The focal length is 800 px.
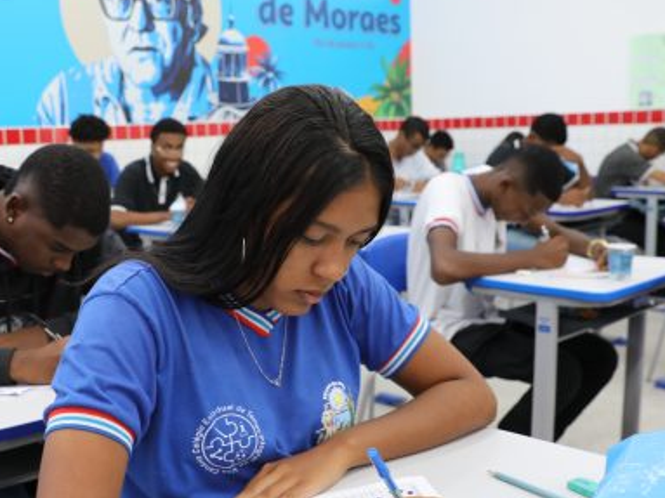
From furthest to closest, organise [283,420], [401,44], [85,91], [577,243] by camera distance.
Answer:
1. [401,44]
2. [85,91]
3. [577,243]
4. [283,420]

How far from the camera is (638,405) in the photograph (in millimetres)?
2850

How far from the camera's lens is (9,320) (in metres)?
1.89

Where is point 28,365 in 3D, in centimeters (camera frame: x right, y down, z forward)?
(-63, 24, 162)

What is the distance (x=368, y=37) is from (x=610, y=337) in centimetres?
403

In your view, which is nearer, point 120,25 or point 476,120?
point 120,25

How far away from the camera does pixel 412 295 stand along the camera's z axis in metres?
2.92

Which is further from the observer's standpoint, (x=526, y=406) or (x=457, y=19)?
(x=457, y=19)

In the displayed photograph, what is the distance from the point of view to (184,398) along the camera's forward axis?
1056 mm

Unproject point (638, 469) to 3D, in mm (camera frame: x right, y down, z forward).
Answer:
(343, 249, 932)

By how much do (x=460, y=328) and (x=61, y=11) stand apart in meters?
4.07

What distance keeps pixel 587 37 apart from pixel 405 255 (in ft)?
16.2

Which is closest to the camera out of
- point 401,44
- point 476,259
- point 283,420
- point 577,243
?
point 283,420

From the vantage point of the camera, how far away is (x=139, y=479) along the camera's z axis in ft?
3.41

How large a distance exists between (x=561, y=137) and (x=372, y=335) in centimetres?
500

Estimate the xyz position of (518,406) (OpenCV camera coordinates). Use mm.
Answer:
(617, 528, 2732)

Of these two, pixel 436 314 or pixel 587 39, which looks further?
pixel 587 39

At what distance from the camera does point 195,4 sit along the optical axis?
633cm

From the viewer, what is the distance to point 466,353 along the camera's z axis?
2.72 metres

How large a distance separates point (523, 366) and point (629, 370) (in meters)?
0.44

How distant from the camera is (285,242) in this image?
103 centimetres

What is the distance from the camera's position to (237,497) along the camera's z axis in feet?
3.43

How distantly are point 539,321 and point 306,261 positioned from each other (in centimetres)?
170
